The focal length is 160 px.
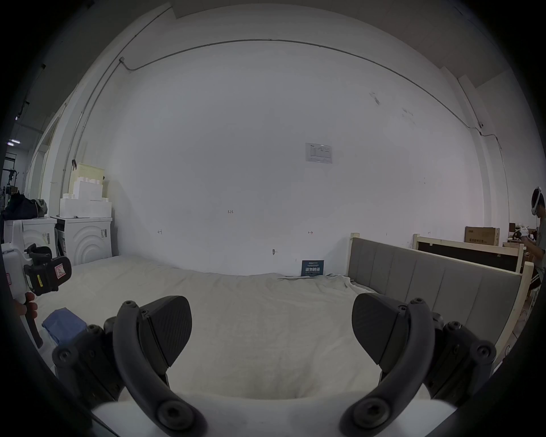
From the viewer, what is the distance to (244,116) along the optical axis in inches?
46.40

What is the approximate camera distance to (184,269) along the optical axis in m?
1.078

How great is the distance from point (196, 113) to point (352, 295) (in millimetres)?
1825

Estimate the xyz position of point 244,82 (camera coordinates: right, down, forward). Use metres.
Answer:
(-0.272, -1.305, 1.177)

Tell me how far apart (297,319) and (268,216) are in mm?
762

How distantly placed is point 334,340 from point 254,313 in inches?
13.78

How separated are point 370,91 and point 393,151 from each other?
2.500 feet

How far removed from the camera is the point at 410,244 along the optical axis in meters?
1.239

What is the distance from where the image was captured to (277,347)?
1.380 ft

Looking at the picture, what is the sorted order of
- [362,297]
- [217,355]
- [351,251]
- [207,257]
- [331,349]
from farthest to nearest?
[207,257] → [351,251] → [331,349] → [217,355] → [362,297]

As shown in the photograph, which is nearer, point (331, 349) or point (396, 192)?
point (331, 349)

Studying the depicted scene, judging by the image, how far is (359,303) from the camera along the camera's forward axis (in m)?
0.085

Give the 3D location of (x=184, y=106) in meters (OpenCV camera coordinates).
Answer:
(-0.859, -1.085, 1.158)

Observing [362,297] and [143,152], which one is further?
[143,152]

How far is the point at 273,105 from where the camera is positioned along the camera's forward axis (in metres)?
1.185

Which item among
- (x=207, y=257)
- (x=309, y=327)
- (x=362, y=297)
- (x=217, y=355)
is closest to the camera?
(x=362, y=297)

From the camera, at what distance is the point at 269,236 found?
3.915 ft

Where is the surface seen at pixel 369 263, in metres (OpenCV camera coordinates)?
(0.577, 0.264, 0.839)

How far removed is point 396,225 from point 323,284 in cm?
93.8

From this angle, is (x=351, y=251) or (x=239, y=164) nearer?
(x=351, y=251)

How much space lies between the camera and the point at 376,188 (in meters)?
1.218

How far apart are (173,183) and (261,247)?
2.965 feet

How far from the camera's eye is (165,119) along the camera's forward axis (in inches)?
45.41
